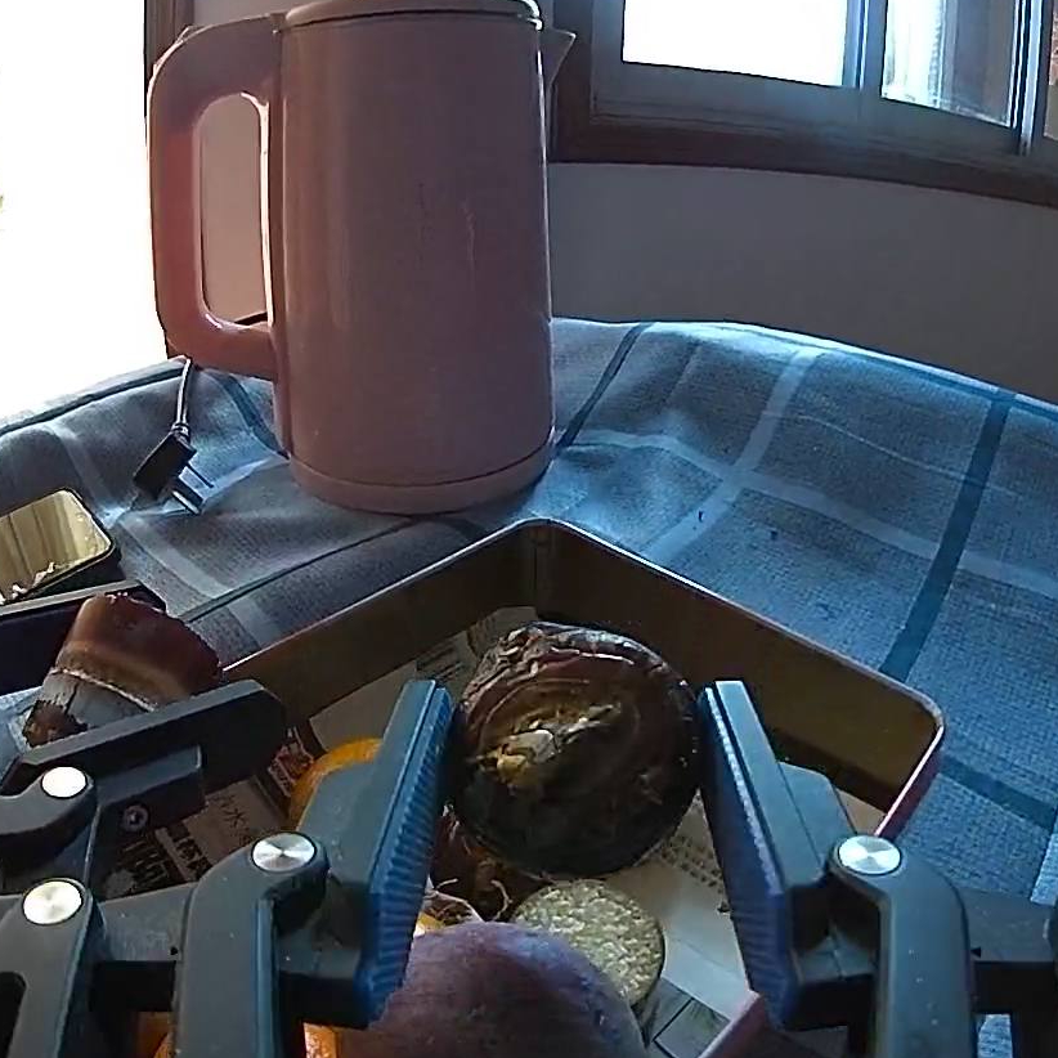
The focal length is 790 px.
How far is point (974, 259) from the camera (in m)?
1.410
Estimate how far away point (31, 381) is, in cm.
93.1
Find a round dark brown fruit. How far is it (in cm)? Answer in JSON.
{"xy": [575, 752], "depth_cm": 9.9}
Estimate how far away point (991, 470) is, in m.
0.320
